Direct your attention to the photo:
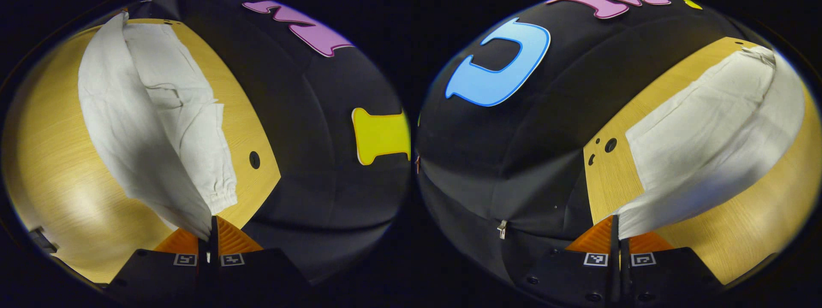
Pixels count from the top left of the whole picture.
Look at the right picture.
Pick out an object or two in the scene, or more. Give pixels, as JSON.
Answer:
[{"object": "wooden worktop", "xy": [756, 222]}]

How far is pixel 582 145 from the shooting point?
1.886 ft

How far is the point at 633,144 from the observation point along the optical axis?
0.366 meters

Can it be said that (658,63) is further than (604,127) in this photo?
No

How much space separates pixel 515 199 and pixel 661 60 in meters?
0.838

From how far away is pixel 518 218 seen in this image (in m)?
0.422

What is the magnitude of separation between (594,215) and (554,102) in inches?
15.40

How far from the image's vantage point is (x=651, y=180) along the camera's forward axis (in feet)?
0.874

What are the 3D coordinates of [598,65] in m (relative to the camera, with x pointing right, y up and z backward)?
(-0.053, 0.284, -0.310)

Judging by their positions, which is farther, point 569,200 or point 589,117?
point 569,200

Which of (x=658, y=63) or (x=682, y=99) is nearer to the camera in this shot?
(x=682, y=99)

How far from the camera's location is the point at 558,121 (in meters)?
0.416

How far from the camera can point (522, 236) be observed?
0.393 meters

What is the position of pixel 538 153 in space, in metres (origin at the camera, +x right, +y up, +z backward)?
(-0.301, 0.004, -0.467)

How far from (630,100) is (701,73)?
28.8cm

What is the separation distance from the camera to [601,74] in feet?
1.108

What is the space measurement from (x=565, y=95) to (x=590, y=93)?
7.9 cm

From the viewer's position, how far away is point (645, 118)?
37.7 centimetres
